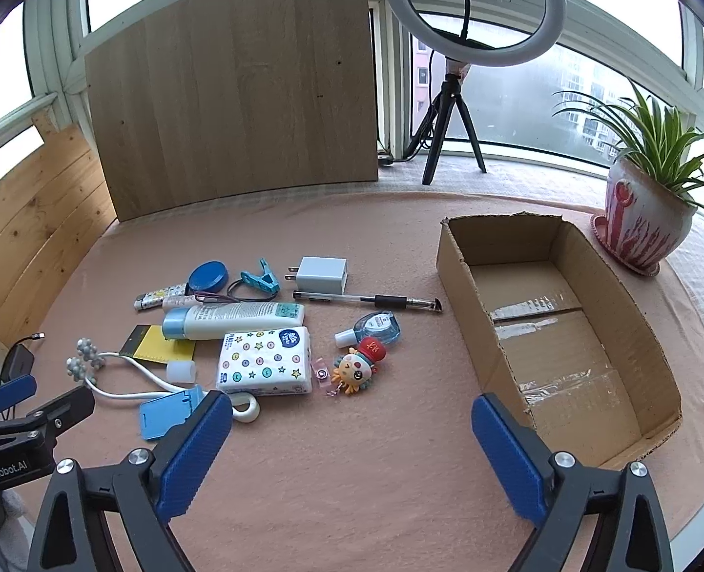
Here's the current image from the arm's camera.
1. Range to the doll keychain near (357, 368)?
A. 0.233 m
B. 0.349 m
A
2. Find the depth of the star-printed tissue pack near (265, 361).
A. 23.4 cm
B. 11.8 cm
A
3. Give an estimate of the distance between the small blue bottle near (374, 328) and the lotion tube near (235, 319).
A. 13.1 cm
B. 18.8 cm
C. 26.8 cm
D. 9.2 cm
A
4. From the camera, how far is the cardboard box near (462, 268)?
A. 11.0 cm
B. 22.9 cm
B
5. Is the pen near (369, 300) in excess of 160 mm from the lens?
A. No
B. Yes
B
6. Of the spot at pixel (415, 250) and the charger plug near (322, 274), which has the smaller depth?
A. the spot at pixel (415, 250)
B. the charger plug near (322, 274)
B
